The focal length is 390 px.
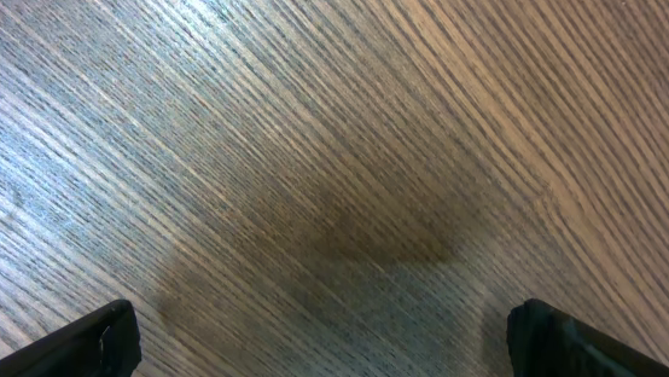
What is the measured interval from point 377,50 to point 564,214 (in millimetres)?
74

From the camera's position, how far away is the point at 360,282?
11.2 centimetres

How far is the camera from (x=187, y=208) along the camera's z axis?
103 mm

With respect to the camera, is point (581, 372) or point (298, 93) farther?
point (298, 93)

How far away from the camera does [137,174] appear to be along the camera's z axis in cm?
10.0

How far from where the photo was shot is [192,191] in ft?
0.337

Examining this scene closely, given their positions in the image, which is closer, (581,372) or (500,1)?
(581,372)

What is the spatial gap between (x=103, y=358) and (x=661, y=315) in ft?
0.528

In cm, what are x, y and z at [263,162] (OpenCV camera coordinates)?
(-1.9, -0.7, 10.4)

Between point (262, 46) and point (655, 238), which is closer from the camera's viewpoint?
point (262, 46)

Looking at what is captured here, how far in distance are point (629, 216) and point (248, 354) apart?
122 millimetres

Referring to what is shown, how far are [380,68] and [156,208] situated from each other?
0.070m

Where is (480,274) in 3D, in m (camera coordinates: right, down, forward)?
(0.043, 0.026, 0.117)

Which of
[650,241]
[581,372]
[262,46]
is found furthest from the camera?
[650,241]

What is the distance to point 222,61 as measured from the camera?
0.098 metres

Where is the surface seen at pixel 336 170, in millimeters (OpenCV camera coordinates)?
(0, -5, 106)

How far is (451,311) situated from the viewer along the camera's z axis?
11.7 centimetres

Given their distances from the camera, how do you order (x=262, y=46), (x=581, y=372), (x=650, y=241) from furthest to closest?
(x=650, y=241) > (x=262, y=46) > (x=581, y=372)

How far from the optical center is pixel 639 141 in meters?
0.116

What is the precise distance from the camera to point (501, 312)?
0.393 ft

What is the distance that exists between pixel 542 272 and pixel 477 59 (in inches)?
2.62

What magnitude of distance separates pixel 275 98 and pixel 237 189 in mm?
26

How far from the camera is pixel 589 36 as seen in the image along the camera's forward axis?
4.29 inches
